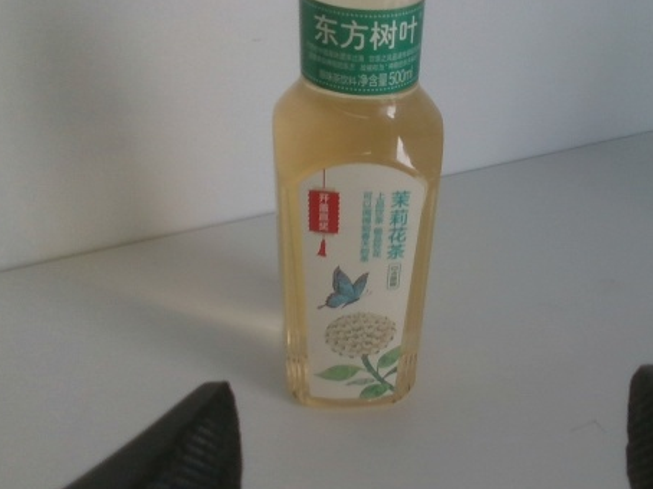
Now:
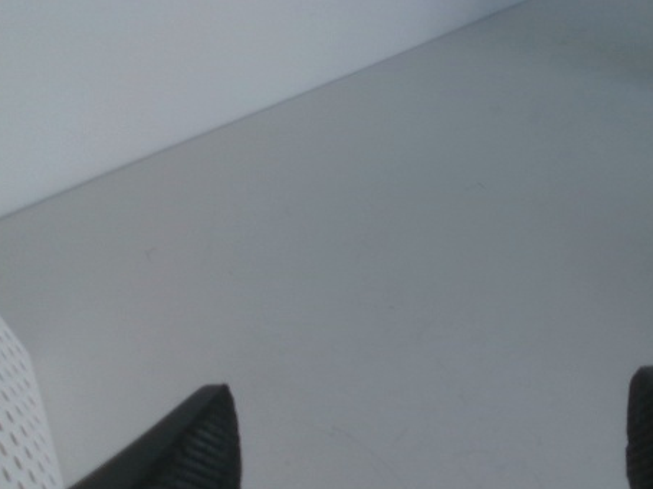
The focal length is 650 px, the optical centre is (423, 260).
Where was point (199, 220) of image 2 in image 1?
[69, 388]
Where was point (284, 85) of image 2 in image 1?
hidden
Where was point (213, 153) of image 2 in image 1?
[139, 263]
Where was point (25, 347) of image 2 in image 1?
out of view
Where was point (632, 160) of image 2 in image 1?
out of view
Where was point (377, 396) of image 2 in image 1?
out of view
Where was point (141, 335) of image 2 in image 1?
out of view
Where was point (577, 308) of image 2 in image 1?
out of view
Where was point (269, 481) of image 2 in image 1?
out of view
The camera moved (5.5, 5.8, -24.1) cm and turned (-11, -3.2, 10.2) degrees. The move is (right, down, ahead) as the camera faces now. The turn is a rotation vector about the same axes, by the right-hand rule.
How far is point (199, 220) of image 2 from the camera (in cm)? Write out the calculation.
Same point in image 1: (69, 388)
Lens distortion: small
Without the rotation = (69, 388) rotated by (11, 3.2, -10.2) degrees = (139, 314)
Parallax in y = 314 − 220 = 94 px
Pixels from centre = 314 − 260 = 54 px
Depth = (focal length × move down − pixels from centre × move ahead) / parallax = (650 × 5.8 − 54 × (-24.1)) / 94 = (3770 − (-1301.4)) / 94 = 5071.4 / 94 = 54.0 cm
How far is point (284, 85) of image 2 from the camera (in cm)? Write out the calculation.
Same point in image 1: hidden, so can't triangulate
Estimated depth ≈ 63.0 cm
